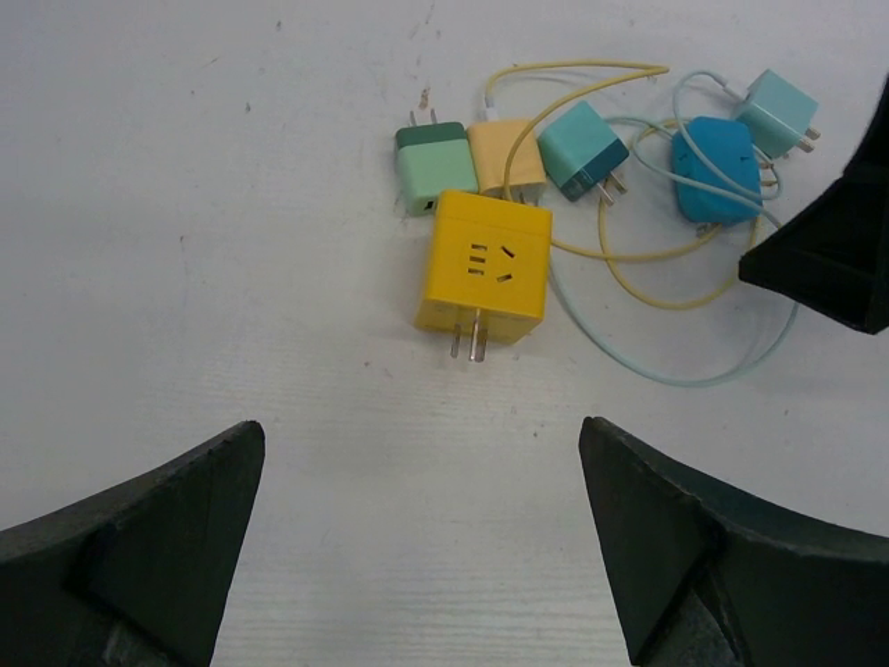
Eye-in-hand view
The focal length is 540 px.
In inches, how far is the plug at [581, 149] from the fingertips along x, y and z, given camera axes x right, y down, z forward? Positive values mean it lies in that axis's positive direction from the fingertips. [3.3, -5.3, 6.7]
How far and in which direction is the yellow cube adapter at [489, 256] from the gripper's fingertips? Give it as x, y, z in inches using camera axes x right, y down, z forward. [1.0, -2.5, 4.4]
